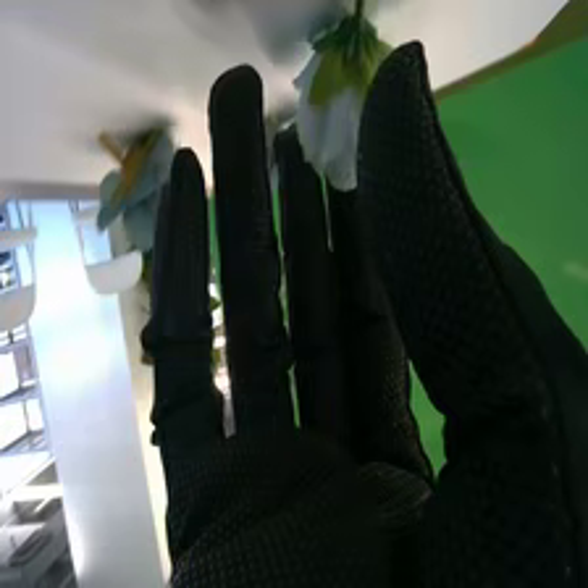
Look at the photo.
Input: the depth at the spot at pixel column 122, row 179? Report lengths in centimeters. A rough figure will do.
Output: Around 15 cm
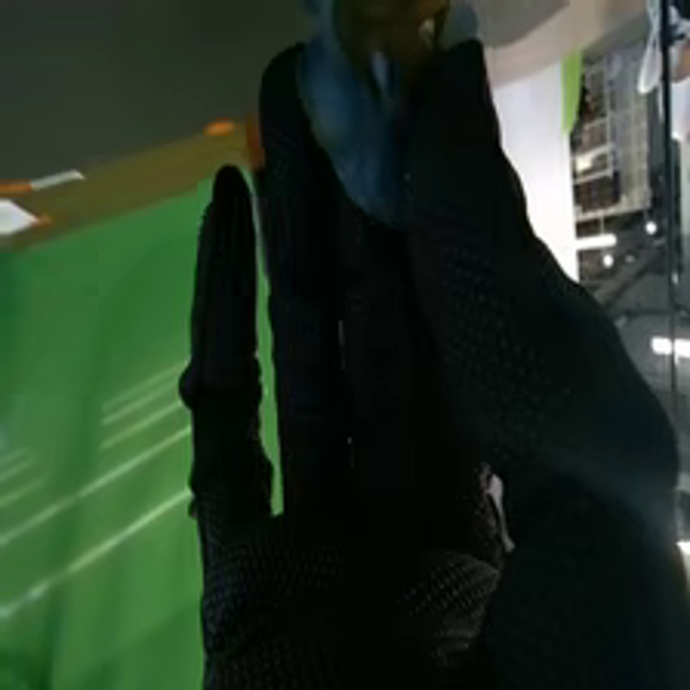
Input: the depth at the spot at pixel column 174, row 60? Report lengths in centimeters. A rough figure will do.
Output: Around 17 cm
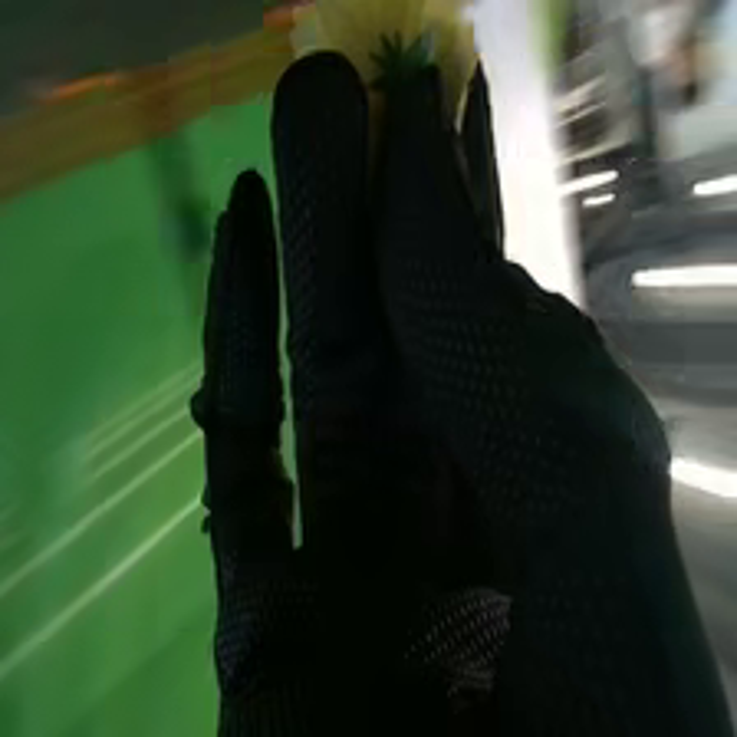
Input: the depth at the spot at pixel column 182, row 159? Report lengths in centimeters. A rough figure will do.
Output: Around 39 cm
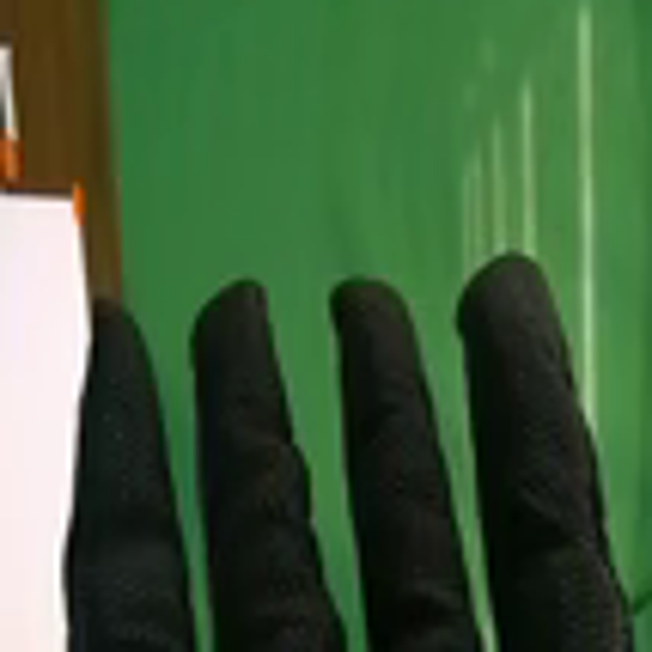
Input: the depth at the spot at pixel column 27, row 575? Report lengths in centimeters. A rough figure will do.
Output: Around 34 cm
